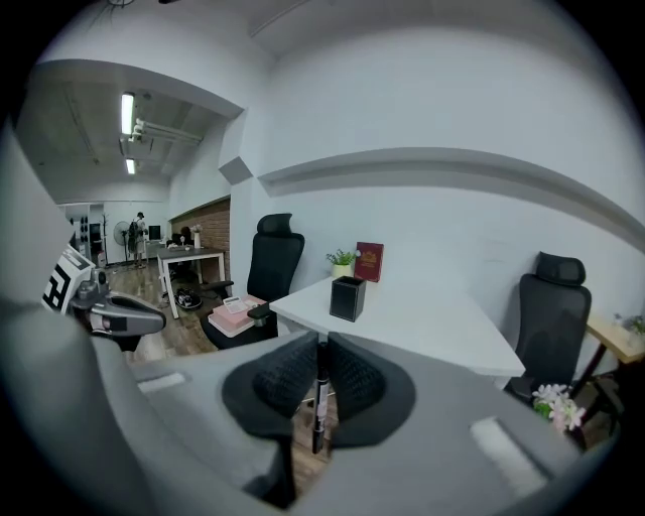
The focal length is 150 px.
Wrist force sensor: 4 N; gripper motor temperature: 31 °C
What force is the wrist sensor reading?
The wrist force sensor is reading 4 N.
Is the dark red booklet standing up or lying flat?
Standing upright
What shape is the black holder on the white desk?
A square-sided box
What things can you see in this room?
There are black office chairs, white desks, a potted plant, a dark red booklet, a black holder, pink items on a chair, and some pink and white flowers.
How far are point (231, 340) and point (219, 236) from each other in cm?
173.0
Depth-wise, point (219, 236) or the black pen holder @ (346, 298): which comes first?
black pen holder @ (346, 298)
